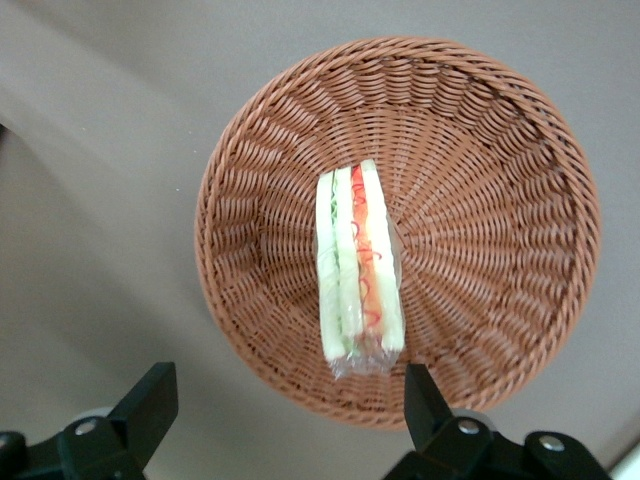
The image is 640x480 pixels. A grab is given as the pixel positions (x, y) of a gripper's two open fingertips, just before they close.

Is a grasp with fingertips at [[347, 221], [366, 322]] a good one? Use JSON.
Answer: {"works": false, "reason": "finger_hits_object"}

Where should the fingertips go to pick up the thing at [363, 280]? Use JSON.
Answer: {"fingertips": [[306, 282], [409, 262]]}

